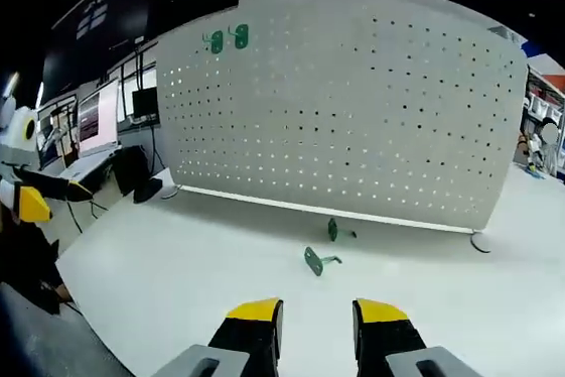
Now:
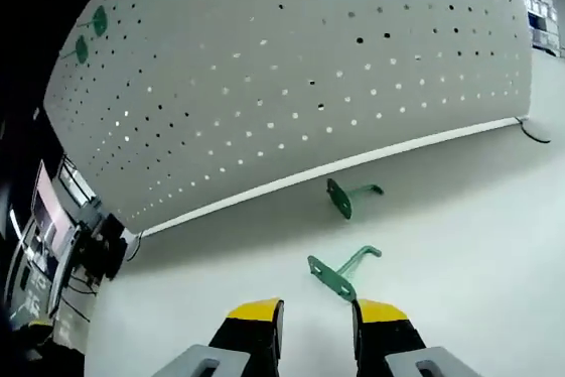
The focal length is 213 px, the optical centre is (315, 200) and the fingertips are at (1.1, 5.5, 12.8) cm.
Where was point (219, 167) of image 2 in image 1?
[260, 178]
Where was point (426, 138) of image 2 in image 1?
[401, 220]
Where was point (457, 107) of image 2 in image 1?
[424, 210]
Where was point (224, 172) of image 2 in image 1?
[261, 183]
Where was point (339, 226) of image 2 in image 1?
[323, 242]
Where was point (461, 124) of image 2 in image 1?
[429, 221]
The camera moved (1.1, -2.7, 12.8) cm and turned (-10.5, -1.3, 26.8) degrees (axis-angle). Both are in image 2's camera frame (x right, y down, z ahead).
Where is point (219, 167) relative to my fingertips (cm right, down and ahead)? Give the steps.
In image 1: (260, 178)
Lens distortion: too large to triangulate
Estimated depth ≈ 22.5 cm
Right of the camera ≈ -11.0 cm
Down from the camera ≈ -3.8 cm
From the fingertips = (right, down, depth) − fingertips = (-11.0, -3.8, 22.5) − (1.1, 5.5, 12.8) = (-12.1, -9.3, 9.7) cm
Between the fingers? no
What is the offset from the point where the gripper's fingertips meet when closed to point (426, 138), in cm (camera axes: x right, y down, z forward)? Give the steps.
In image 1: (401, 220)
Lens distortion: too large to triangulate
Estimated depth ≈ 21.2 cm
Right of the camera ≈ 12.7 cm
Down from the camera ≈ -7.1 cm
From the fingertips = (right, down, depth) − fingertips = (12.7, -7.1, 21.2) − (1.1, 5.5, 12.8) = (11.6, -12.6, 8.4) cm
Between the fingers? no
